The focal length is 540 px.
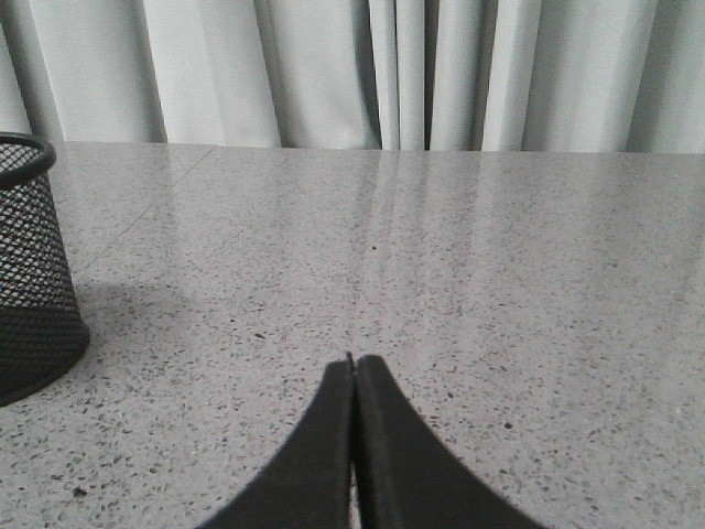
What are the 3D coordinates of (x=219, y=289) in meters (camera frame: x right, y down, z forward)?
(-0.081, 0.021, 0.319)

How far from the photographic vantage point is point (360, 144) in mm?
654

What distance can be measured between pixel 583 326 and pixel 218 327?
0.19 meters

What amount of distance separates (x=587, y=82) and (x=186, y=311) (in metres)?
0.48

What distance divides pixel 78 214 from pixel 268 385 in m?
0.27

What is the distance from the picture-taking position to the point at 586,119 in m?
0.59

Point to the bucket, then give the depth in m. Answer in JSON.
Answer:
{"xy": [30, 263], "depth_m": 0.226}

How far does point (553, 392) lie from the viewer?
0.783 feet

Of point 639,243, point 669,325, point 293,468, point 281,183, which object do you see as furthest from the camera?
point 281,183

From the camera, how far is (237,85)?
1.933 ft

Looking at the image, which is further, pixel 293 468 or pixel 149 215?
pixel 149 215

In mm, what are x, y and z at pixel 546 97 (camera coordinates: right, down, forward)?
(211, -172, 601)

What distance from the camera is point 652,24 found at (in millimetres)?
543

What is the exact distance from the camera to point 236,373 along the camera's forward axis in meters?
0.25

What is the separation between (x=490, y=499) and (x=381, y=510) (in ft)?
0.04

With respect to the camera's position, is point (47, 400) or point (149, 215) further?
point (149, 215)

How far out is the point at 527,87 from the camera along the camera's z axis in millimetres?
598

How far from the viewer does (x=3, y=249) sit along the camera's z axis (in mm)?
211
